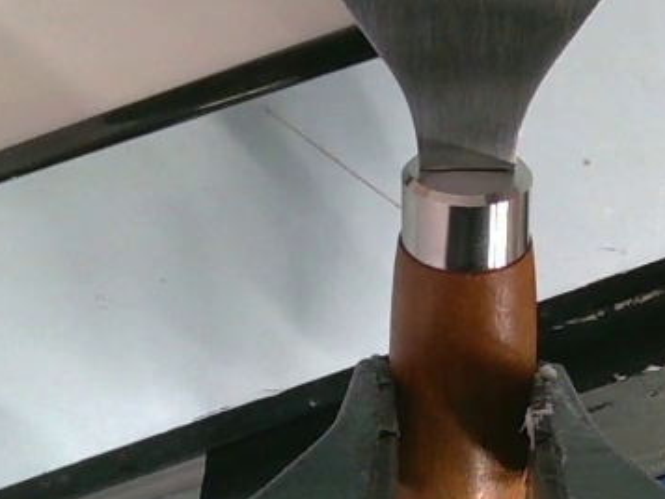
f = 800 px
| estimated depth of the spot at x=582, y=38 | 5.4 in |
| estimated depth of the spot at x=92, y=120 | 5.7 in |
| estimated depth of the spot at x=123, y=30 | 5.3 in |
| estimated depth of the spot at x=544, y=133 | 6.0 in |
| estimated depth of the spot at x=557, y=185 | 6.3 in |
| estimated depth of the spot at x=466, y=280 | 4.4 in |
